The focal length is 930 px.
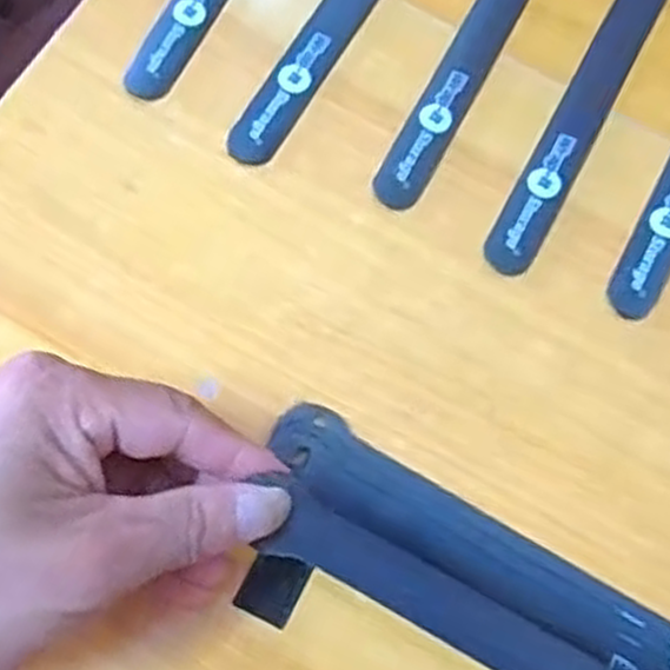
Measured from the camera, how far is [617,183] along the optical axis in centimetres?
37.4

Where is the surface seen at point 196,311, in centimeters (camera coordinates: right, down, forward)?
(-5.2, -0.9, 34.7)

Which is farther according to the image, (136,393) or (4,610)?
(136,393)

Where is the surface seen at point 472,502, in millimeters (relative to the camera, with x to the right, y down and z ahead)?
(49, 59, 330)

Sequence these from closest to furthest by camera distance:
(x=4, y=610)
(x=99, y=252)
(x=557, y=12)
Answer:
(x=4, y=610) < (x=99, y=252) < (x=557, y=12)

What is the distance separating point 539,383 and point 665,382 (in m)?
0.05

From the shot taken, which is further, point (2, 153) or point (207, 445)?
point (2, 153)

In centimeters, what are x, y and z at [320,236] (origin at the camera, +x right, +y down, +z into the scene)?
(-0.6, -3.8, 36.1)

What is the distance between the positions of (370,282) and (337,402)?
5.0cm

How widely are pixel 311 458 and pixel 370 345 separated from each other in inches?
1.98

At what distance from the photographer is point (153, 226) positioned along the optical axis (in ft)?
1.18

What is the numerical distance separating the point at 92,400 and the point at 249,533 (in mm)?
62

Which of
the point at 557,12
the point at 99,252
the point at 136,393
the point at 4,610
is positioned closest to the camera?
the point at 4,610

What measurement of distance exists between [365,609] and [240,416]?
0.259 feet

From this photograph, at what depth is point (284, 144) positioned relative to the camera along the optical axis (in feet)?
1.21

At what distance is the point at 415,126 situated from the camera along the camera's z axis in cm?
37.5

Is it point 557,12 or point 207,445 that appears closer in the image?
point 207,445

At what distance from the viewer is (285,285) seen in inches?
13.95

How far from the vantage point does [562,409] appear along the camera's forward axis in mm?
342

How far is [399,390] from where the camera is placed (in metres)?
0.34

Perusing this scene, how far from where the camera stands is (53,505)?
0.792 ft

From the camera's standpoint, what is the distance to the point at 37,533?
0.24 meters

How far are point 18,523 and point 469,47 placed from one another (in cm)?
26.5
